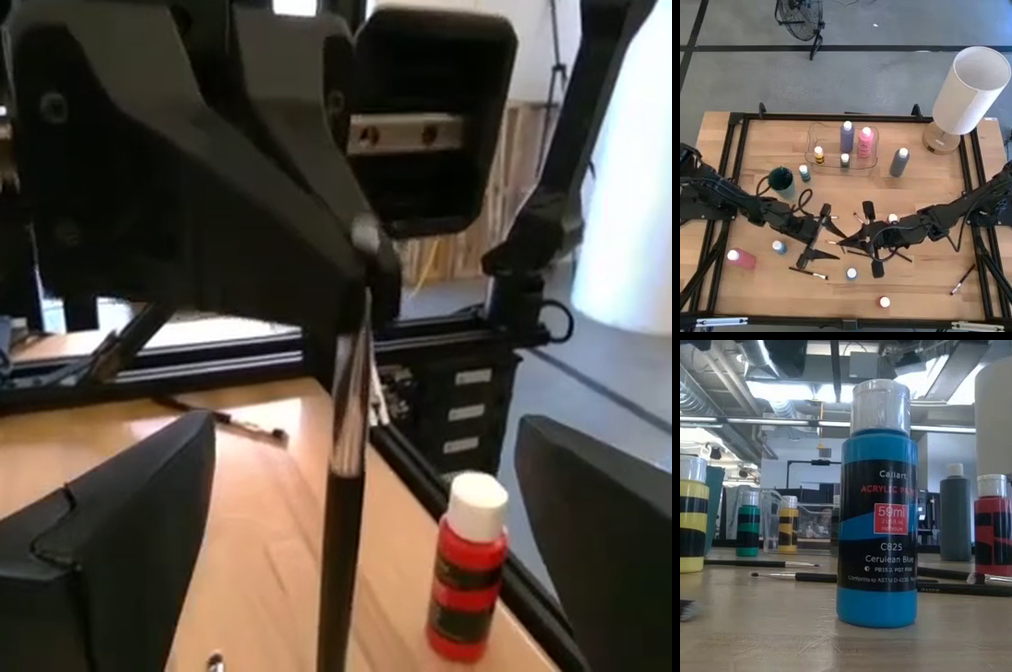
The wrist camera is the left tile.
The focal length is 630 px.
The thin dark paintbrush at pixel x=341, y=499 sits 1.3 cm from the gripper's fingertips.
